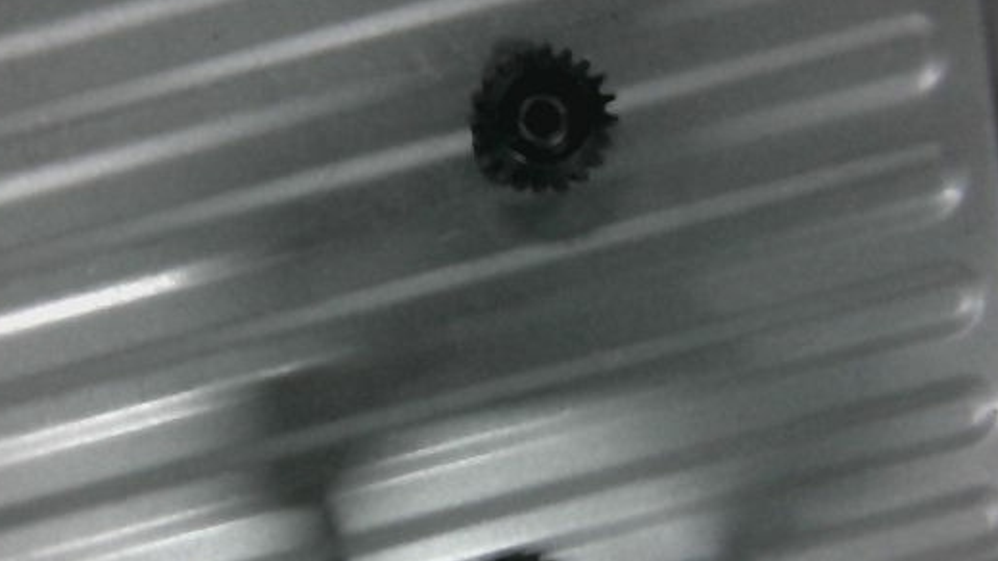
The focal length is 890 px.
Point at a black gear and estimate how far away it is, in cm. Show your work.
Pixel: (544, 118)
Endpoints: (524, 188), (559, 50)
Size in pixels = √((559 - 524)² + (188 - 50)²) = 142 px
Physical size ≈ 2.0 cm
Distance from the camera = focal length × physical size / size in pixels = 890 × 2.0 / 142 = 12.5 cm
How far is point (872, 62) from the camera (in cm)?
13.8
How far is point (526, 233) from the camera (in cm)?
14.1
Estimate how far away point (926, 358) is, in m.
0.15
